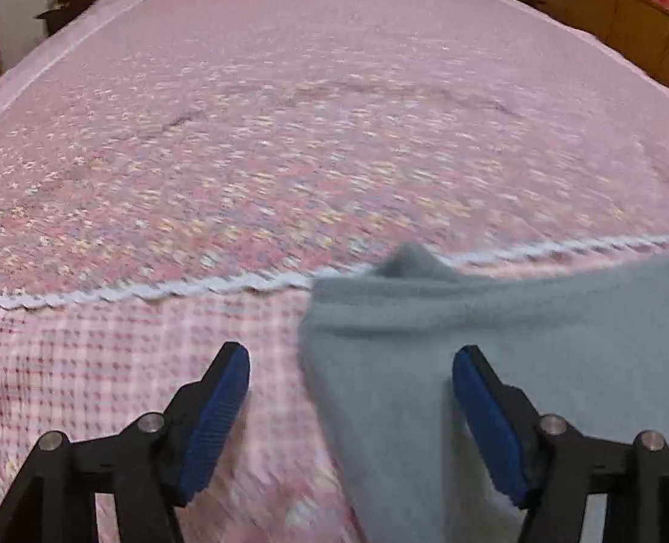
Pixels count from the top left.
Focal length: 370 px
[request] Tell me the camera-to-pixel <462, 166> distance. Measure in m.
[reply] approx. 0.208 metres
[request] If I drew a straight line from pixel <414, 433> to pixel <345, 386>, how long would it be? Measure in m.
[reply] approx. 0.028 metres
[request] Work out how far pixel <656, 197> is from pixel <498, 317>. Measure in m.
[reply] approx. 0.230 metres
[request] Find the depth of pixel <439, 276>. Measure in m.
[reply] approx. 0.141 metres
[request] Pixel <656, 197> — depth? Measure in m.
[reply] approx. 0.215 metres
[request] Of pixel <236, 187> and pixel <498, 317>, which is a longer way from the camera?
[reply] pixel <236, 187>
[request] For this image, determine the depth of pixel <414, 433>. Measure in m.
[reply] approx. 0.111 metres
